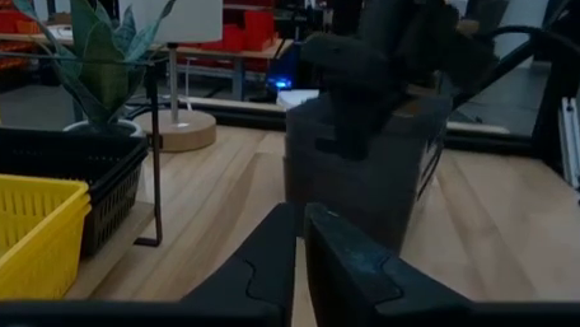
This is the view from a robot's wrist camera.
Query: Does the point at column 571, row 150 appear deeper in the image than the point at column 452, row 33?
Result: yes
Query: What's the distance from my viewpoint to the point at column 130, row 117?
Result: about 28.3 inches
Query: So how far away from us is the point at column 40, row 211 in this picture?
Result: about 10.7 inches
Query: Depth-wise, which is further back, the point at column 337, row 289 or the point at column 143, row 253?
Result: the point at column 143, row 253
Query: Say how far the point at column 452, row 33 is from the point at column 143, row 253.
Result: about 13.4 inches
Query: How far does the point at column 337, row 289 sit from the point at column 40, row 211?
Result: about 10.4 inches
